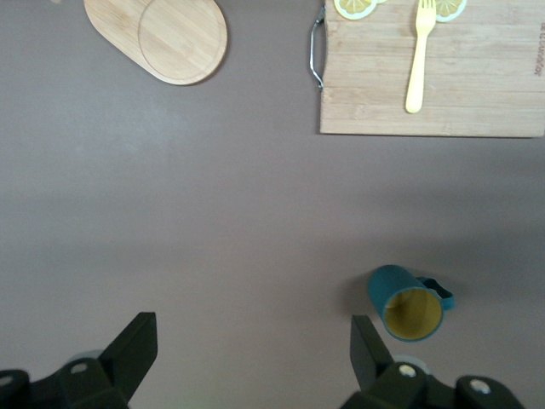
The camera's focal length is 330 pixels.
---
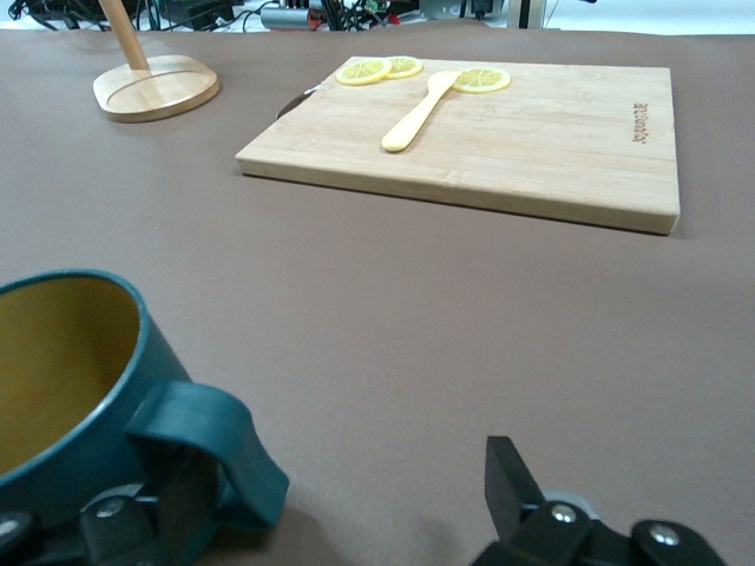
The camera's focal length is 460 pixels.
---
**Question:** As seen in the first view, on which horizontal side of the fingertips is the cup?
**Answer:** right

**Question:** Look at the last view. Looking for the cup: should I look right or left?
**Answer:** left

